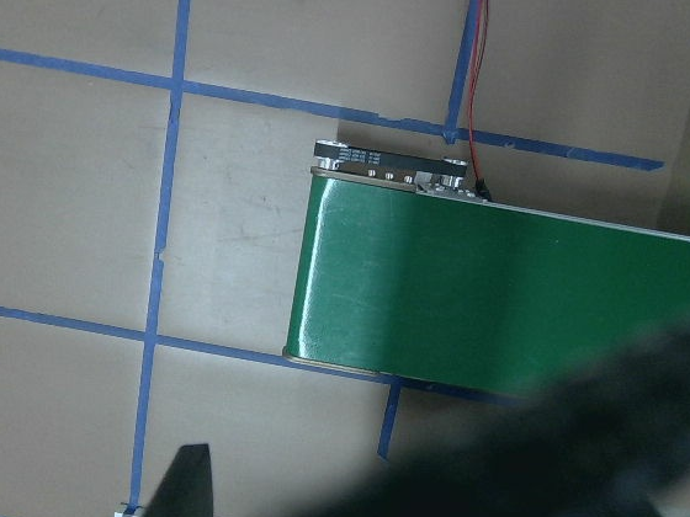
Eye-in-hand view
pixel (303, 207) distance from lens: 0.515 m
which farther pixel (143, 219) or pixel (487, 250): pixel (143, 219)
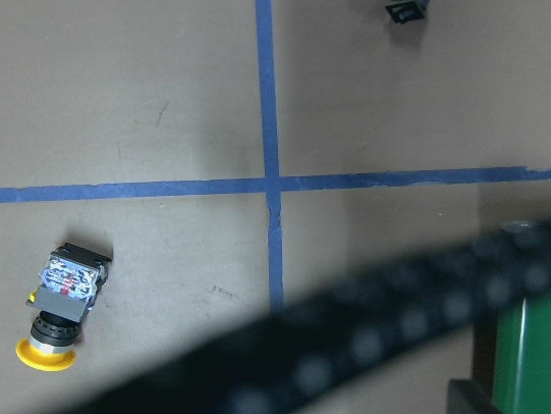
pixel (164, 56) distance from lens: 0.304 m
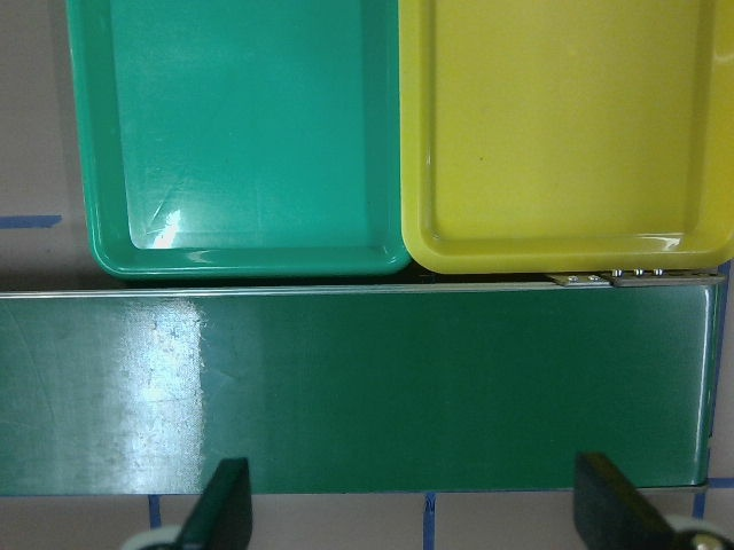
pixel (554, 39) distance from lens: 0.403 m
